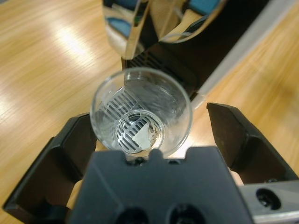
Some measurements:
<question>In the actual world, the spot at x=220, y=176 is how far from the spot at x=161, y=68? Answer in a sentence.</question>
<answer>The real-world distance between the spot at x=220, y=176 and the spot at x=161, y=68 is approximately 8.7 cm.</answer>
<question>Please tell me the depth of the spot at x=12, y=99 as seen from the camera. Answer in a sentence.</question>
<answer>The image puts the spot at x=12, y=99 at a depth of 19.5 cm.</answer>
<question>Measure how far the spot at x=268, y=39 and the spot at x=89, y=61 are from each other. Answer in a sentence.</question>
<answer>Going straight from the spot at x=268, y=39 to the spot at x=89, y=61 covers 40.8 cm.</answer>
